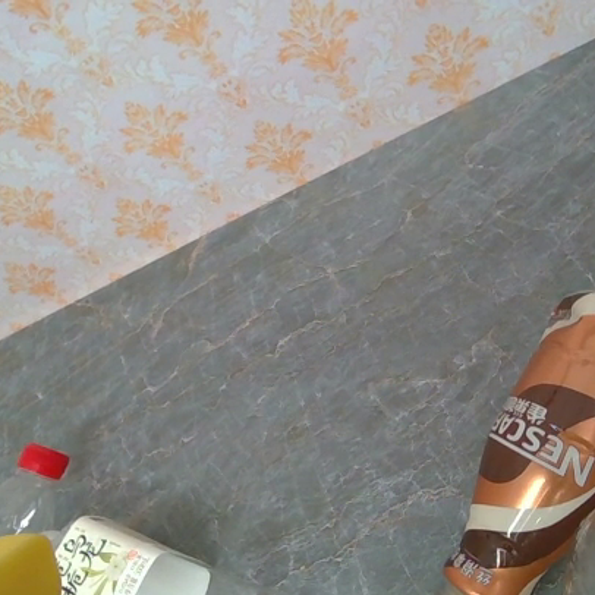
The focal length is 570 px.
**What tool-frame translation puts the tip on the white-label bottle located at (107, 579)?**
12.5 cm to the left, 17.4 cm down and 15.2 cm forward.

**Find the left/right offset of the brown bottle located at (569, 455) relative to the tips of the gripper.**
8.8 cm to the right, approximately.

**depth of the brown bottle located at (569, 455)**
Around 21.9 cm.

